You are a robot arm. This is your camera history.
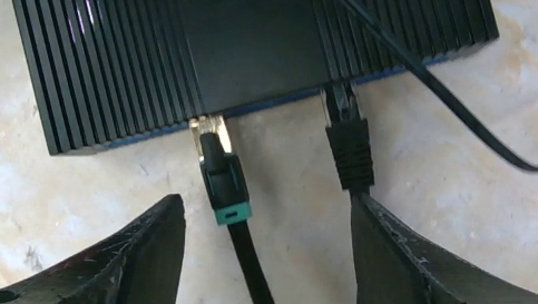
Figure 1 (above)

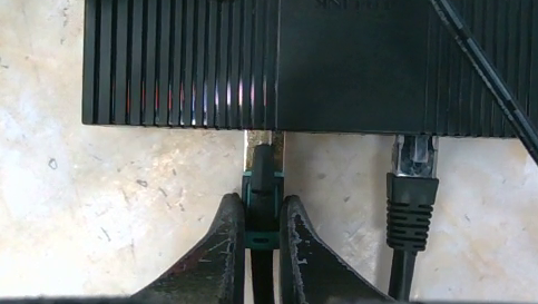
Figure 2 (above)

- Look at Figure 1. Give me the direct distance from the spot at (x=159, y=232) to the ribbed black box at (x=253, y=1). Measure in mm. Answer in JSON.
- {"result_mm": 73}
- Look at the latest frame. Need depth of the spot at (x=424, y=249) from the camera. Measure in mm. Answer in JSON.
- {"result_mm": 153}
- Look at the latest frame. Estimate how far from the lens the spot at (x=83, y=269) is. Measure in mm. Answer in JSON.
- {"result_mm": 155}
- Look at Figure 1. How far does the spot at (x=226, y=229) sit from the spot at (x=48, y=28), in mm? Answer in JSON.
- {"result_mm": 87}
